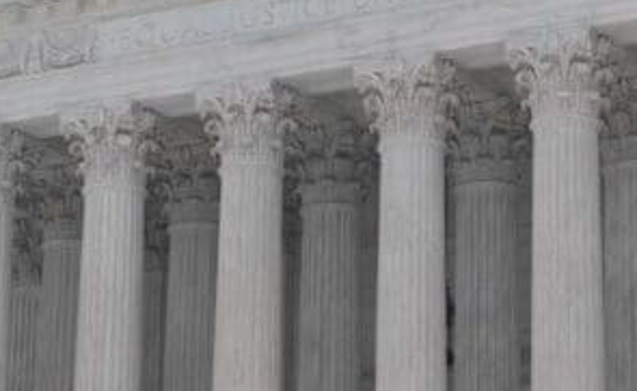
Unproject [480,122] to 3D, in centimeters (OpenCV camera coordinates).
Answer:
(280, -127, 4564)

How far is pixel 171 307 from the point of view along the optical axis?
4913 cm

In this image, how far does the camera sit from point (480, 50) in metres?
42.5

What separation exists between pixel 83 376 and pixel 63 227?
5.99 meters

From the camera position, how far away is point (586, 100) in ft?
136

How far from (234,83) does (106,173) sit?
292 cm

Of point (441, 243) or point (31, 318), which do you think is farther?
point (31, 318)

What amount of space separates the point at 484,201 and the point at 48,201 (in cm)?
908

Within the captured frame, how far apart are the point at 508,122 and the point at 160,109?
603cm

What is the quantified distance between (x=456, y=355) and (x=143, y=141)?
6.58 meters

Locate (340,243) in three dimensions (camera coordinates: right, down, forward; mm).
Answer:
(389, 854, 47498)

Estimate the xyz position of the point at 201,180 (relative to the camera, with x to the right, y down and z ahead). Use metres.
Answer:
(-2.17, -0.28, 49.13)

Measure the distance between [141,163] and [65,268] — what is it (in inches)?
197

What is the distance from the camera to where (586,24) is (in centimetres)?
4121

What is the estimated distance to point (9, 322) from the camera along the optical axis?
162ft

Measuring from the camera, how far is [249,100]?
44308 millimetres

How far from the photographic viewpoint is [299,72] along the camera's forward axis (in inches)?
1734

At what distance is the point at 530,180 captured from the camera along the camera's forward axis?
46834 mm

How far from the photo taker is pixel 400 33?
1699 inches
